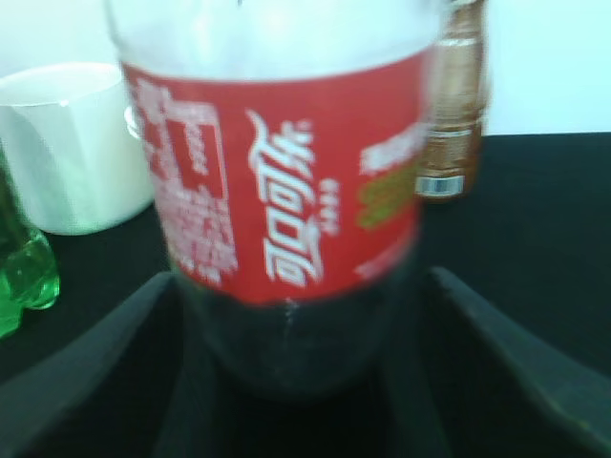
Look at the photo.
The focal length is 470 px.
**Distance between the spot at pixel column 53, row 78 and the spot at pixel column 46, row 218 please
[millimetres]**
91

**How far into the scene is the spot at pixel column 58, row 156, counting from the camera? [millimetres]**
259

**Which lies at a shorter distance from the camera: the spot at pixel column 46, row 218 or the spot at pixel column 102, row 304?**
spot at pixel column 102, row 304

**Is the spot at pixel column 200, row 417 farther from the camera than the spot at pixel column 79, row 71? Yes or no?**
No

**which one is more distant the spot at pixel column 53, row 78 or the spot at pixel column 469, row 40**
spot at pixel column 53, row 78

